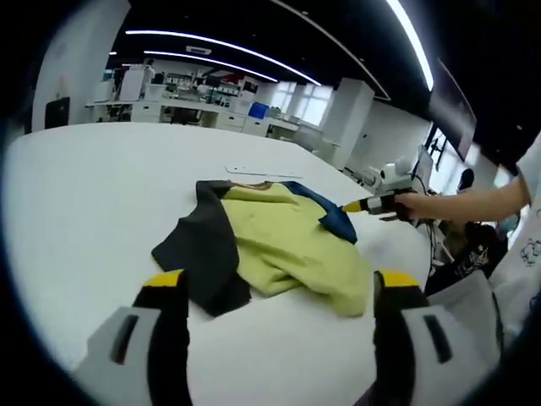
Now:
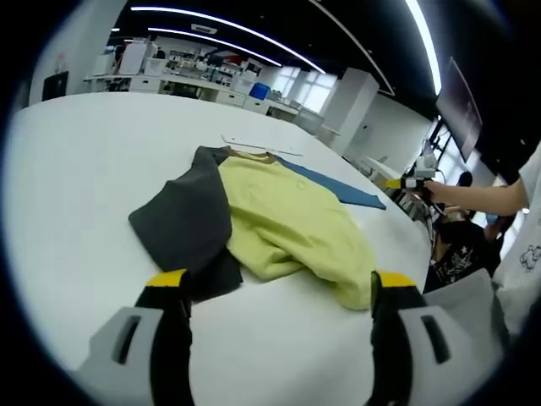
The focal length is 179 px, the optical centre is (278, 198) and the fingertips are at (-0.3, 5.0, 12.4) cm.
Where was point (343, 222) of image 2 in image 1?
[337, 240]
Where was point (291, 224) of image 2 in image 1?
[288, 248]
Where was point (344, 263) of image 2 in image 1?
[337, 278]
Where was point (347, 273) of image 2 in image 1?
[340, 286]
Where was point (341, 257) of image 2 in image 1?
[334, 273]
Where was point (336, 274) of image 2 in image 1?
[329, 287]
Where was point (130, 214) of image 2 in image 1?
[152, 250]
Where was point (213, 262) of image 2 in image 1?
[226, 285]
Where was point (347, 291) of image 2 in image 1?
[340, 301]
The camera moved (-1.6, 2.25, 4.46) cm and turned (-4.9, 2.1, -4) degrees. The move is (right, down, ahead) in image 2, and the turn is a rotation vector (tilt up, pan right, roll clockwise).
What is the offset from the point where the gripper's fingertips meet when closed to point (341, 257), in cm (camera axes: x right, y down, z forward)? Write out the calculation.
Match in image 1: (334, 273)
Lens distortion: small
Without the rotation = (334, 273) rotated by (4.9, -2.1, 4) degrees = (321, 258)
Shift in x = 321 - 341 = -20 px
Pixels from centre = 321 - 278 = 43 px
Depth = (focal length * move right - pixels from centre * move ahead) / shift = (179 * (-1.6) - 43 * 4.46) / (-20) = (-286.4 - 191.78) / (-20) = -478.18 / (-20) = 23.9 cm
Right of the camera: about 9.3 cm
Down from the camera: about 8.7 cm
From the fingertips = (right, down, depth) - fingertips = (9.3, 8.7, 23.9) - (-0.3, 5.0, 12.4) = (9.6, 3.7, 11.5) cm
Between the fingers? no
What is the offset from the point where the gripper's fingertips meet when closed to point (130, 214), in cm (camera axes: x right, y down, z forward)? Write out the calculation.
Match in image 1: (152, 250)
Lens distortion: too large to triangulate
Estimated depth: about 15.5 cm
Right of the camera: about -17.3 cm
Down from the camera: about 1.9 cm
From the fingertips = (right, down, depth) - fingertips = (-17.3, 1.9, 15.5) - (-0.3, 5.0, 12.4) = (-17.0, -3.1, 3.1) cm
Between the fingers? no
